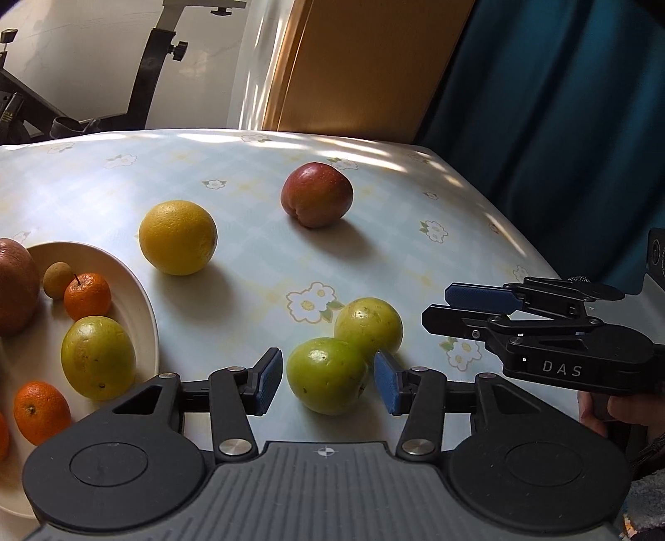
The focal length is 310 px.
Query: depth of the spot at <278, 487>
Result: It's roughly 4.6 centimeters from the lens.
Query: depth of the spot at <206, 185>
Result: It's roughly 30.9 centimeters from the lens.
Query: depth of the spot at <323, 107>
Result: It's roughly 49.4 centimeters from the lens.
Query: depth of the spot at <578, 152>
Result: It's roughly 37.8 centimeters from the lens.
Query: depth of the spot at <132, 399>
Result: It's roughly 7.5 centimeters from the lens.
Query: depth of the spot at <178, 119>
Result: It's roughly 90.0 centimeters from the lens.
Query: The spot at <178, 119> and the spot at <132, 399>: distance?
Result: Looks like 113.0 centimeters.
